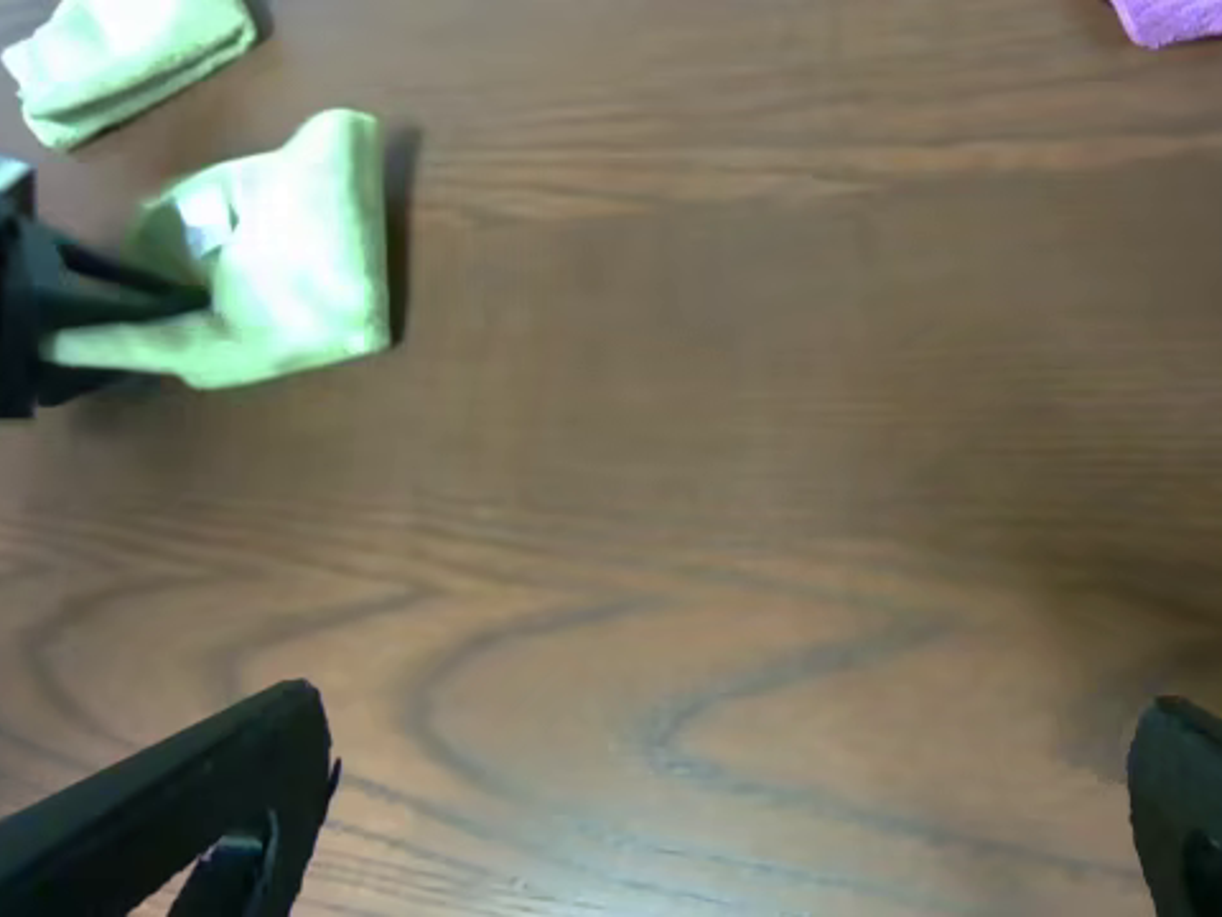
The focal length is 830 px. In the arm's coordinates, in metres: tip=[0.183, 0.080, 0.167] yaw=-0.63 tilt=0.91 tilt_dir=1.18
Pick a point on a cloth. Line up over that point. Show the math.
Cloth: at (263, 230)
Going straight down, the gripper lands at: (900, 815)
Error right in the image ≈ -0.265 m
Error up in the image ≈ 0.250 m
Image right, in the arm's axes = (cos(yaw), sin(yaw)) = (cos(-0.63), sin(-0.63)) = (0.808, -0.589)
Image up, in the arm's axes = (-sin(yaw), cos(yaw)) = (0.589, 0.808)
Move = error right × image right + error up × image up = -0.265 × (0.808, -0.589) + 0.250 × (0.589, 0.808) = (-0.067, 0.358) m
Goal = tip + move = (0.183, 0.080) + (-0.067, 0.358) = (0.116, 0.438) m
Length of the move = √((-0.067)² + 0.358²) = 0.364 m
Lined up to begin with (within 0.02 m)? 0.364 ≥ 0.02, so no
